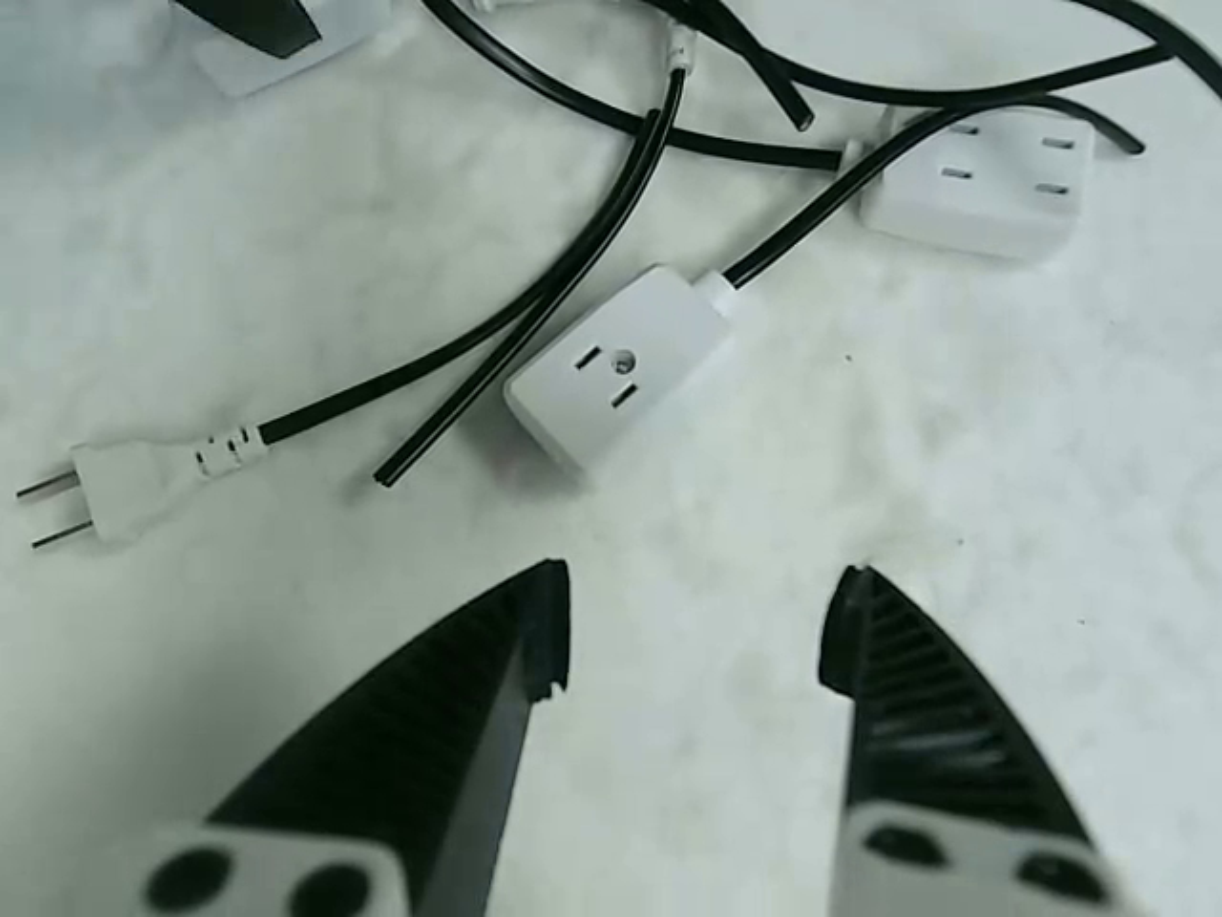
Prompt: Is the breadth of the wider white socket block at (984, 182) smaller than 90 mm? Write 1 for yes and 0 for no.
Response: 1

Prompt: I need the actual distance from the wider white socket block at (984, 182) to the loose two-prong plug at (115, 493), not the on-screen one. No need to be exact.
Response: 210 mm

